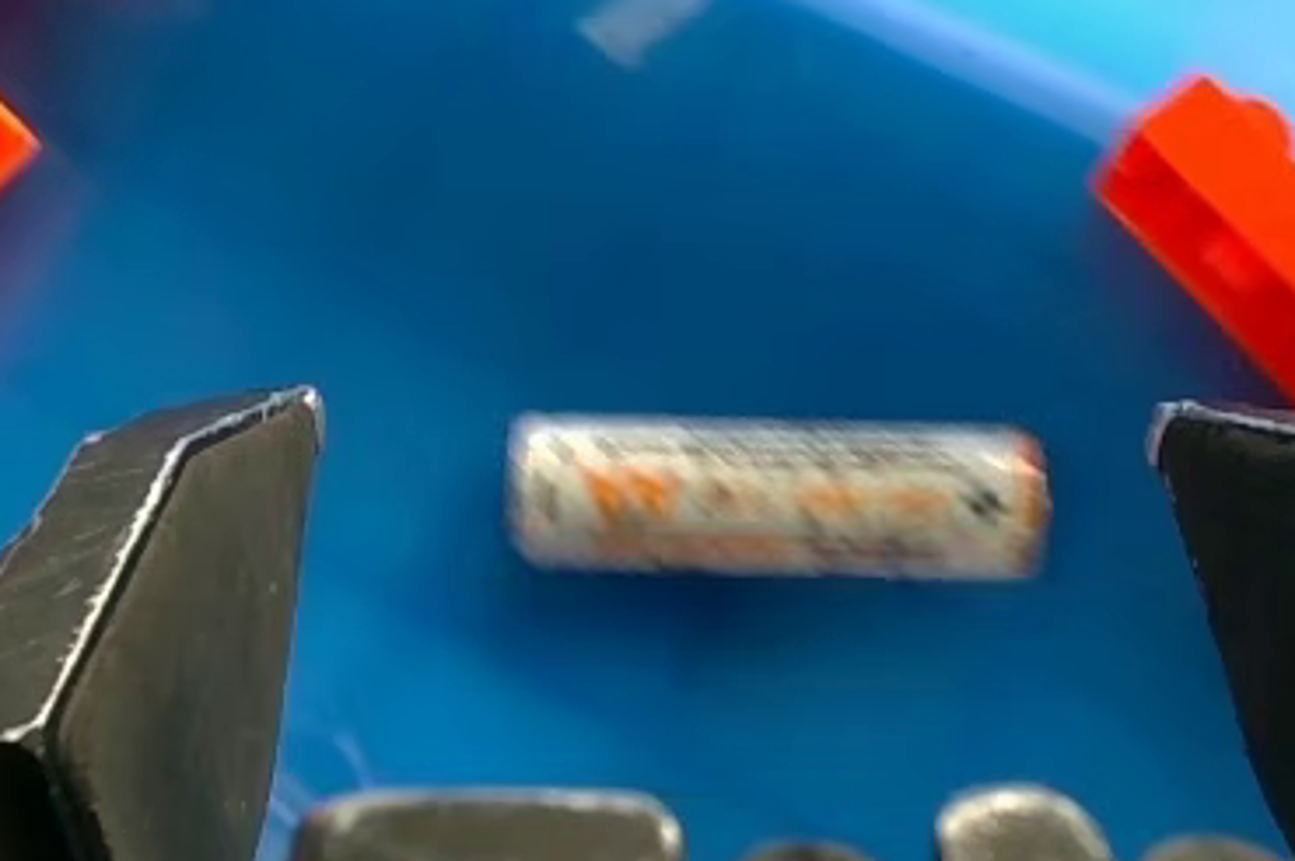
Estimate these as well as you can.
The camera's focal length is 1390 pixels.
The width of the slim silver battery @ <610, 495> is 14mm.
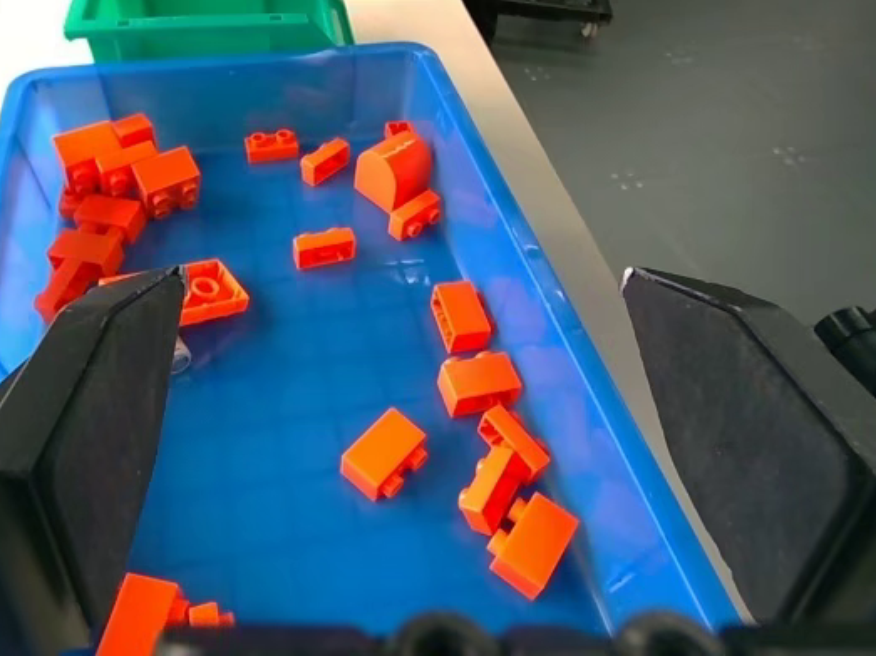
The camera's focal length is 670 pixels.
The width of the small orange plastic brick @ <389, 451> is 21mm.
